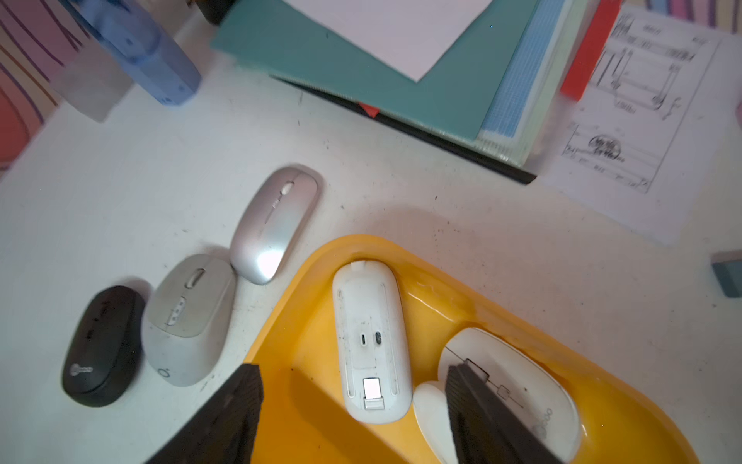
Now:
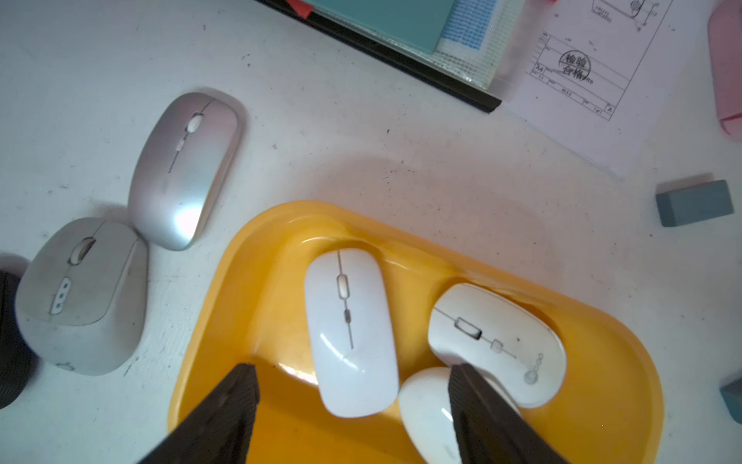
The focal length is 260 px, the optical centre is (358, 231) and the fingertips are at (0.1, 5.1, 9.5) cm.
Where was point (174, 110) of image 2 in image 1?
[273, 178]
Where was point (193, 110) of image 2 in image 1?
[286, 178]
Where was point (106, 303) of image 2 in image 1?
[205, 321]
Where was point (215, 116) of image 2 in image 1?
[302, 184]
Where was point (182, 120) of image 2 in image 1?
[278, 186]
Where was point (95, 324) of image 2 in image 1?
[194, 338]
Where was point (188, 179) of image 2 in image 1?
[276, 229]
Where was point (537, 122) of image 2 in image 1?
[573, 193]
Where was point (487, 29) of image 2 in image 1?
[519, 122]
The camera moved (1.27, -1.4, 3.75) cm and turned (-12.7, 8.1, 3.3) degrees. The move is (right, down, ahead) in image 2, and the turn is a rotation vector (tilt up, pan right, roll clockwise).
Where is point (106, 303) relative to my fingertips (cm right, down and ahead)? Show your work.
Same point in image 1: (205, 321)
Lens distortion: small
With the camera's turn undone = (205, 321) rotated by (12.7, -8.1, -3.3) degrees = (166, 275)
Disparity in x = 166 − 106 = 60 px
Pixels from centre = 166 − 358 = -192 px
Depth = (focal length × move right − pixels from centre × move ahead) ÷ disparity = (260 × 1.27 − (-192) × 3.75) ÷ 60 = (330.2 − (-720)) ÷ 60 = 1050.2 ÷ 60 = 17.5 cm
Right of the camera ≈ -17.0 cm
Down from the camera ≈ 4.5 cm
Offset = (right, down, depth) − fingertips = (-17.0, 4.5, 17.5) − (0.1, 5.1, 9.5) = (-17.1, -0.6, 8.0) cm
Would closing now pinch that exact spot? no
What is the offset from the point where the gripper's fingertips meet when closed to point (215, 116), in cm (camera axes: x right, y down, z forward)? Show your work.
Same point in image 1: (302, 184)
Lens distortion: small
With the camera's turn undone = (302, 184) rotated by (12.7, -8.1, -3.3) degrees = (252, 122)
Disparity in x = 252 − 215 = 37 px
Pixels from centre = 252 − 358 = -106 px
Depth = (focal length × move right − pixels from centre × move ahead) ÷ disparity = (260 × 1.27 − (-106) × 3.75) ÷ 37 = (330.2 − (-397.5)) ÷ 37 = 727.7 ÷ 37 = 19.7 cm
Right of the camera ≈ -10.8 cm
Down from the camera ≈ -8.1 cm
Offset = (right, down, depth) − fingertips = (-10.8, -8.1, 19.7) − (0.1, 5.1, 9.5) = (-10.9, -13.2, 10.2) cm
Would closing now pinch that exact spot? no
